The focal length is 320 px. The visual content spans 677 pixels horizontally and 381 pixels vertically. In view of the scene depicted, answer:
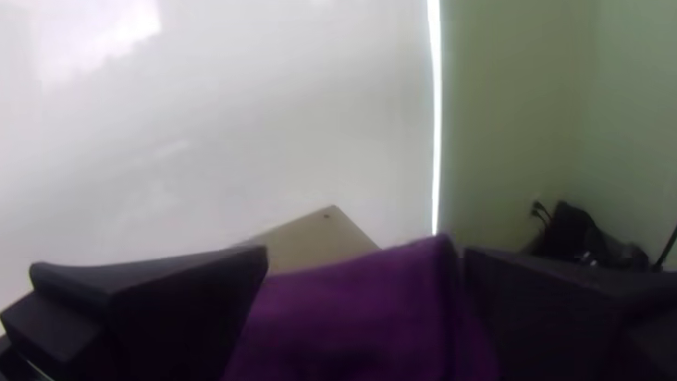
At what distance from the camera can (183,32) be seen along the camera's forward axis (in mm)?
345

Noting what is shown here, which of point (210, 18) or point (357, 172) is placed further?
point (357, 172)

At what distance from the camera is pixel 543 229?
1.21 metres

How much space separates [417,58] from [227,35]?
13.32 inches

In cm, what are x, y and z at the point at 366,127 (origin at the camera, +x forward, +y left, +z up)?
(54.8, -4.9, 11.1)

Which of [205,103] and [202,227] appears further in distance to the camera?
[202,227]

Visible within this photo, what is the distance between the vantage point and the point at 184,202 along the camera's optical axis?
0.44 metres

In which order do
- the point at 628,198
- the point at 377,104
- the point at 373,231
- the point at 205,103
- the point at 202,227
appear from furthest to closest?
1. the point at 628,198
2. the point at 373,231
3. the point at 377,104
4. the point at 202,227
5. the point at 205,103

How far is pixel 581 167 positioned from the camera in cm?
110.1

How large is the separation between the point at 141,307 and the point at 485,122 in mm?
781

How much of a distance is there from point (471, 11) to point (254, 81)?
457 millimetres

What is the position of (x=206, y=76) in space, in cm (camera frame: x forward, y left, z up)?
(38.7, 18.2, 15.2)

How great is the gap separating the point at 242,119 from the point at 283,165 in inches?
4.05

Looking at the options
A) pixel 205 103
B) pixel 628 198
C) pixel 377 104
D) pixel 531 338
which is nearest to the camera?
pixel 531 338

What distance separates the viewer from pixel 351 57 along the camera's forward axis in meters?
0.47

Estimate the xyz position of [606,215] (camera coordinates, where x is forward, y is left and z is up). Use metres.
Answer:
(1.058, -1.200, -0.132)

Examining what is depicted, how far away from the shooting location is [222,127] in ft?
1.41

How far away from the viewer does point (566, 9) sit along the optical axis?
0.69 meters

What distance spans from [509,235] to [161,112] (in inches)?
43.55

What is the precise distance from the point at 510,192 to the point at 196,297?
1.01m

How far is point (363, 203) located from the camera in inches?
24.54

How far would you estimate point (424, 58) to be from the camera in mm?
539

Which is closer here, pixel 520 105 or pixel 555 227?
pixel 520 105
